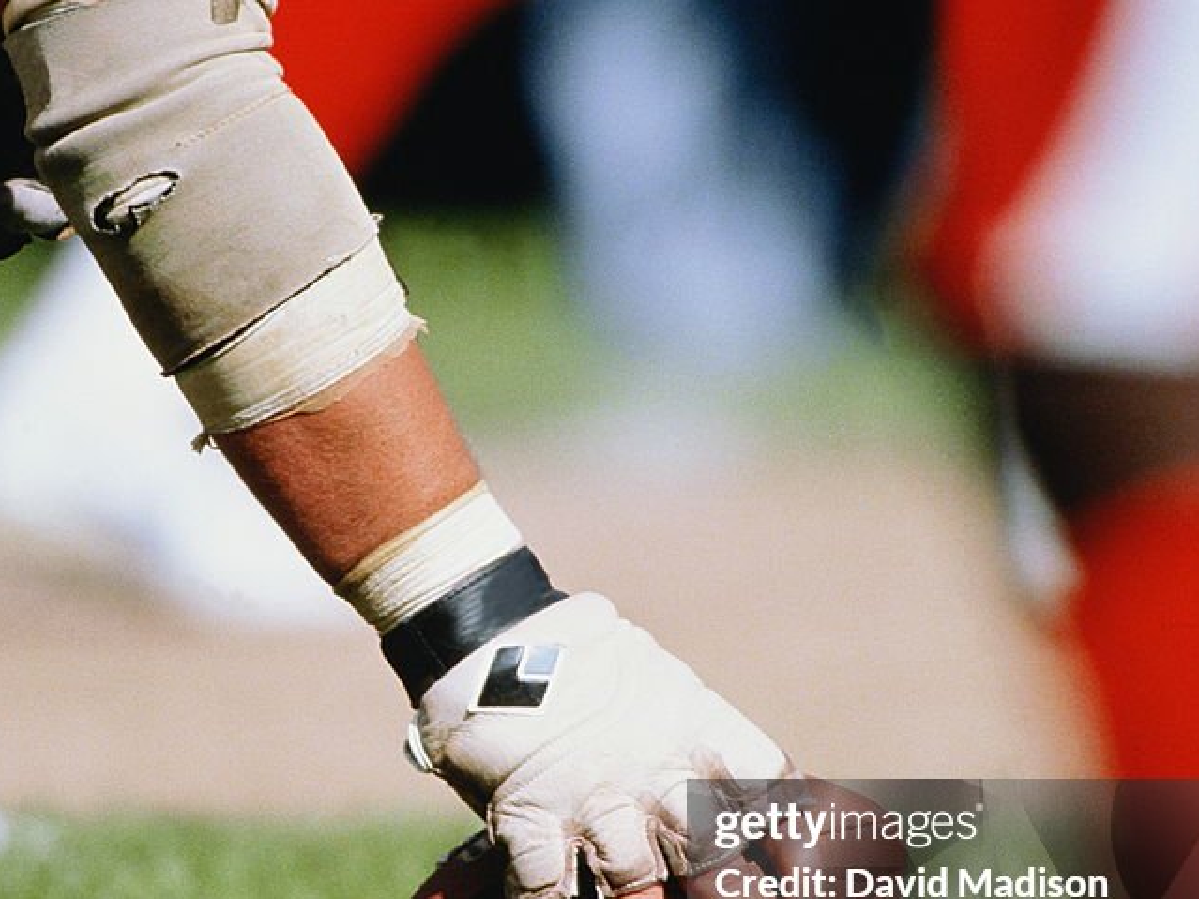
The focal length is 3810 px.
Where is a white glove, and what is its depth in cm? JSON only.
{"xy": [582, 747], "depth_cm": 185.2}
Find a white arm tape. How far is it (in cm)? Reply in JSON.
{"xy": [430, 560], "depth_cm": 185.5}
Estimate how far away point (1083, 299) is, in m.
1.328
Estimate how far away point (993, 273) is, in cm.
133.2
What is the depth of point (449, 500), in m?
1.851
